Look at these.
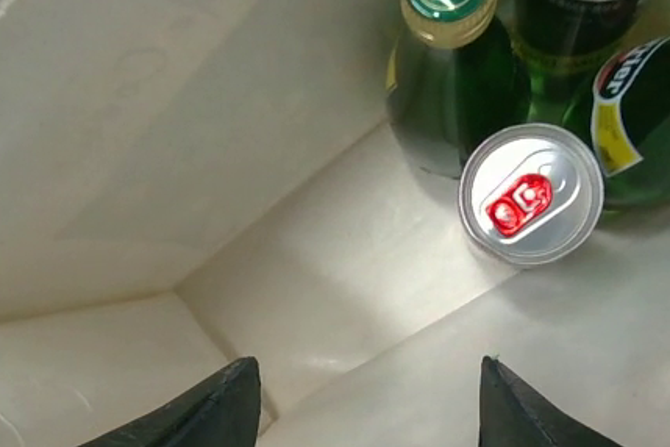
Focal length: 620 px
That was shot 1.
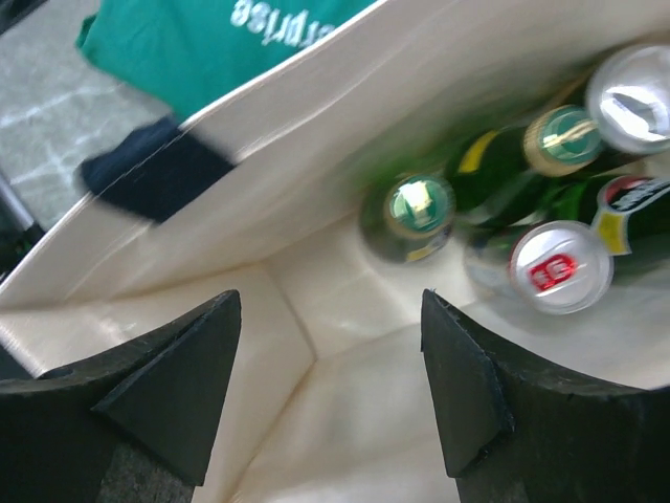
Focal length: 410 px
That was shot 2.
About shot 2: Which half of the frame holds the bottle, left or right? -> right
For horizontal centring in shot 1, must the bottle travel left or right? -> left
